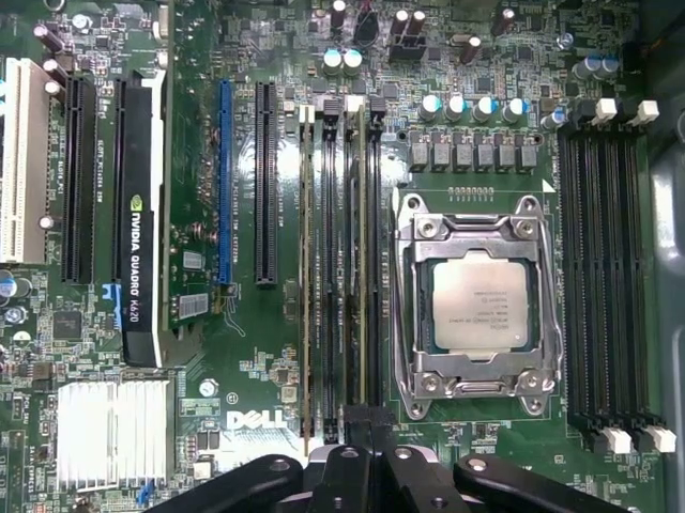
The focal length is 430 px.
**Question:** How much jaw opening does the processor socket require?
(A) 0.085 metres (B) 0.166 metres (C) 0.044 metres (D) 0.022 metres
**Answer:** (C)

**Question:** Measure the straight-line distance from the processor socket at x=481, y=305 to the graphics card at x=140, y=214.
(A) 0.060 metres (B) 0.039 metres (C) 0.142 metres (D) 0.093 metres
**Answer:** (C)

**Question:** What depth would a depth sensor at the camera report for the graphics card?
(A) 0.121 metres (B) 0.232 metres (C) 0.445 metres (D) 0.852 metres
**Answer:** (A)

